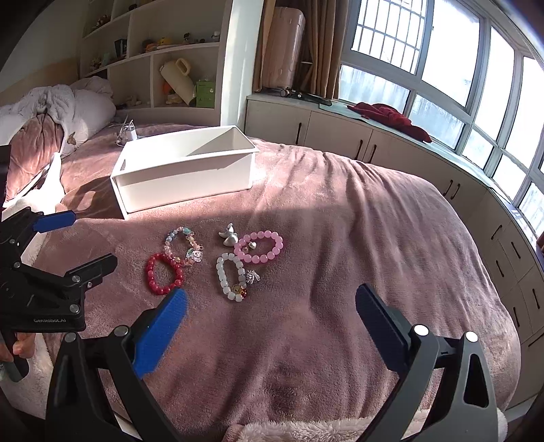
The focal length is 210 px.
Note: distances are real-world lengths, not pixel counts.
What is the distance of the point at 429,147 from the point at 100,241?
62.81 inches

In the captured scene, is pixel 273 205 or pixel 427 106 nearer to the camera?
pixel 273 205

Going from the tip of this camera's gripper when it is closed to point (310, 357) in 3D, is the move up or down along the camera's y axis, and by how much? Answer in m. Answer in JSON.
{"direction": "down", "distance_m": 0.106}

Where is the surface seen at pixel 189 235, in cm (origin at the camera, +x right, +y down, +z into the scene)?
(-14.2, 1.5, 33.8)

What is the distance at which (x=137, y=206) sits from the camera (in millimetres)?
362

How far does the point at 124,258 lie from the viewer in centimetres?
27.1

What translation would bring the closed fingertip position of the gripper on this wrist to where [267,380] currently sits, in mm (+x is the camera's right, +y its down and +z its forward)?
(-6, 118, 39)

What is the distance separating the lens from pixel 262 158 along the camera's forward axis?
57.1 centimetres

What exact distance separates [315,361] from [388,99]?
1863mm

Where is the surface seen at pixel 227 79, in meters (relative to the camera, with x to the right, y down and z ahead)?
(-0.183, -0.608, 0.700)

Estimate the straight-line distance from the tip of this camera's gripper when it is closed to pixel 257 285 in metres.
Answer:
0.16

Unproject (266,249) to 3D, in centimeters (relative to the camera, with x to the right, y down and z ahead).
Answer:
(-0.9, 3.7, 32.9)

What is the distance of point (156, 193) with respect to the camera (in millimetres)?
366

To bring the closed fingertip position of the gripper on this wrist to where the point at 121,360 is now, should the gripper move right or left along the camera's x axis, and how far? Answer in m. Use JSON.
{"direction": "left", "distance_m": 0.053}

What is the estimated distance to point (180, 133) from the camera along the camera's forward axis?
17.55 inches

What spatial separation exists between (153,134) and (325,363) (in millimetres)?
879

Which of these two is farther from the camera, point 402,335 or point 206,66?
point 206,66

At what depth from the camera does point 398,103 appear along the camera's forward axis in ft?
4.21

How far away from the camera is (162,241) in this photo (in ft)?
1.05

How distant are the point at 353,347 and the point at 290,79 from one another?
4.453 ft

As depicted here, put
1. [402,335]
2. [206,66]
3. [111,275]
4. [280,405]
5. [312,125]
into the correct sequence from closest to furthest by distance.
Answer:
[402,335]
[280,405]
[111,275]
[206,66]
[312,125]

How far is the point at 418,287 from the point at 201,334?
0.34m

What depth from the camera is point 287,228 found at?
0.36 metres

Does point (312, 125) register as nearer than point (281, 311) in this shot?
No

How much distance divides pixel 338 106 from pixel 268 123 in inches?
20.32

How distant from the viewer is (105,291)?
0.21 m

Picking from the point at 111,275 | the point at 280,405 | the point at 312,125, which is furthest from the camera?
the point at 312,125
